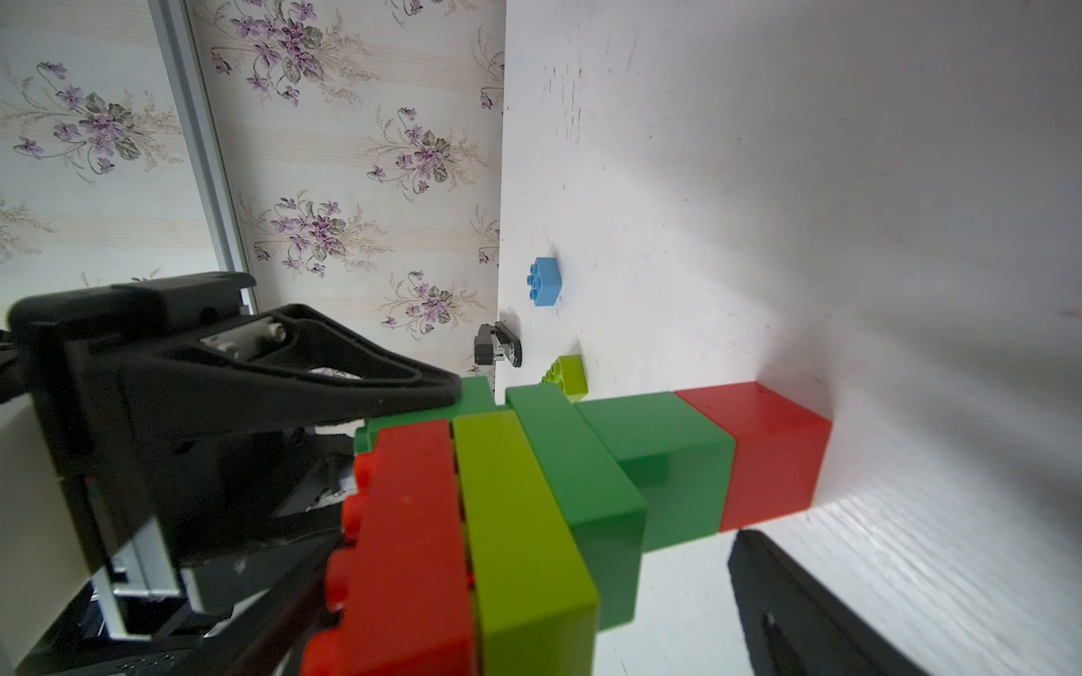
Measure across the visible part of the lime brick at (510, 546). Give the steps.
Physical size: about 2.0 cm
Opposite edges: (470, 552), (573, 539)
Size in the image = sqrt((573 - 470)^2 + (552 - 539)^2) = 104 px
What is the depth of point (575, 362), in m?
0.30
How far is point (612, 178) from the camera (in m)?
0.24
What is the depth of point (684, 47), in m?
0.17
